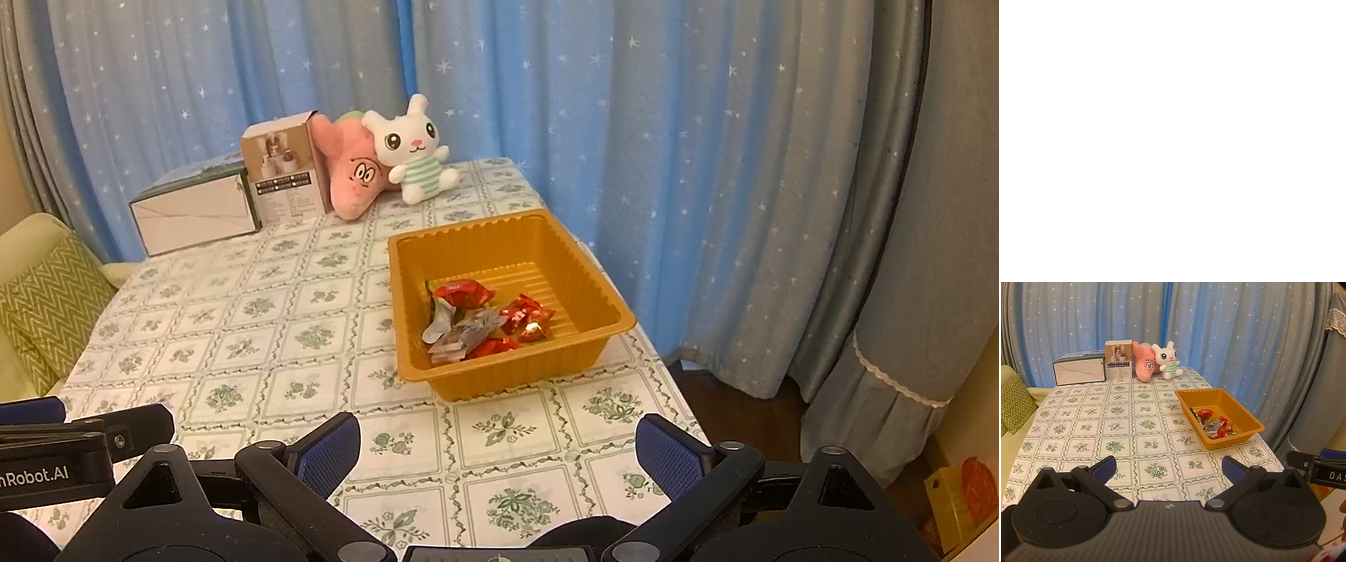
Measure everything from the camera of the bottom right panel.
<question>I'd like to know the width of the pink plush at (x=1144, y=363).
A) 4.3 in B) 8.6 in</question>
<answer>A</answer>
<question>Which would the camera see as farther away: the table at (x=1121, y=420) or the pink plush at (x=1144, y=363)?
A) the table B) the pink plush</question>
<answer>B</answer>
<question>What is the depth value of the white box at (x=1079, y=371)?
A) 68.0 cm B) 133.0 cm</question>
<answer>A</answer>
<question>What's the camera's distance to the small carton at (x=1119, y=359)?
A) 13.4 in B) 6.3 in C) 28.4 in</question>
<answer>C</answer>
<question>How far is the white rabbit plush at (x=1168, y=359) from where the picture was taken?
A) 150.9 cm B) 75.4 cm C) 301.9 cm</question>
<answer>B</answer>
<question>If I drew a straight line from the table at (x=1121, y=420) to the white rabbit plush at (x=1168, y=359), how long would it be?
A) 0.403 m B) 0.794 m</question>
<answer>A</answer>
